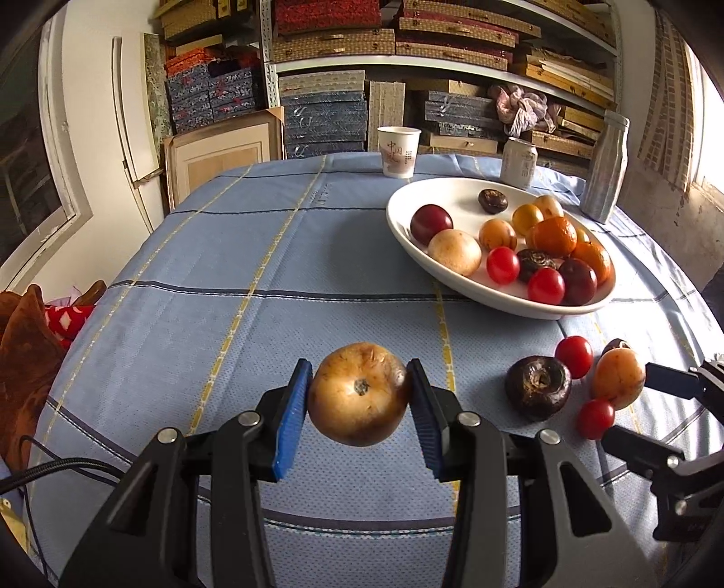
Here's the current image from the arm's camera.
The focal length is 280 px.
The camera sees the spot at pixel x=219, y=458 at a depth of 6 cm.
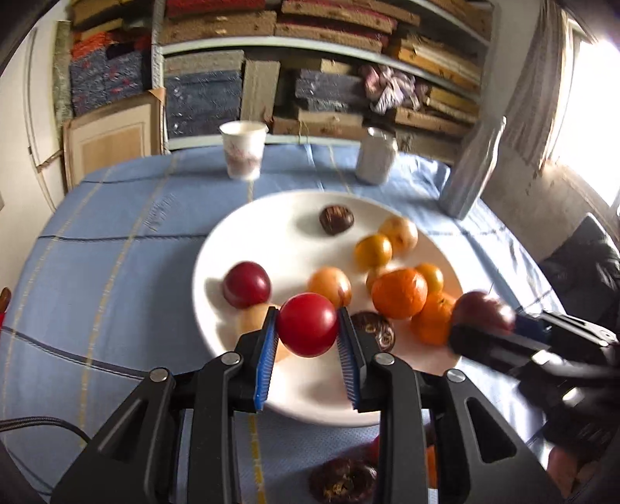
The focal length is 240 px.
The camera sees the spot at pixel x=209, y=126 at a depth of 101 cm.
